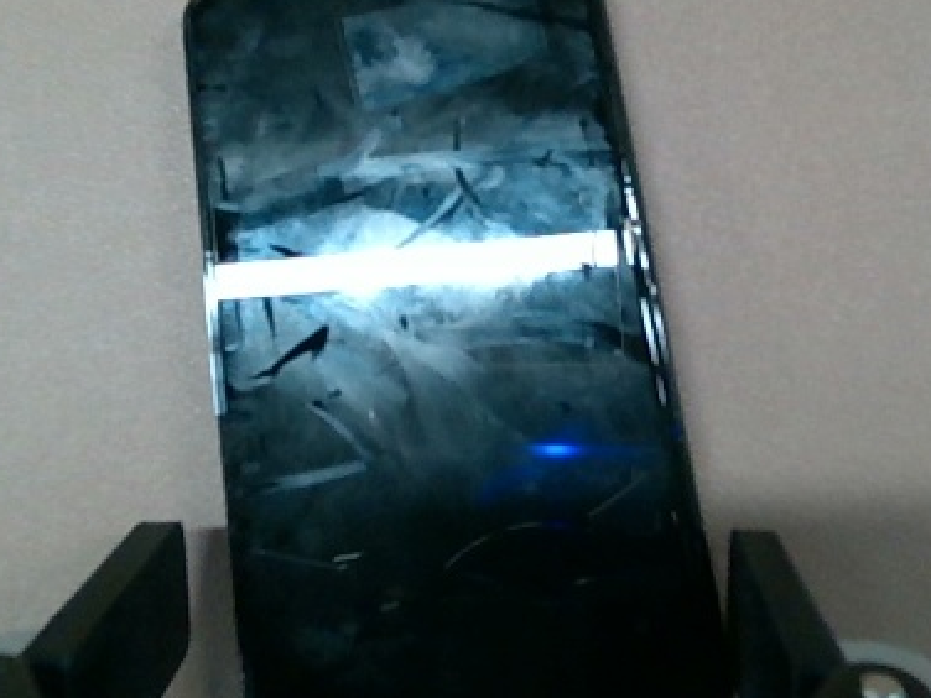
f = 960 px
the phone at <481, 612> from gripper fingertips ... 0.017 m
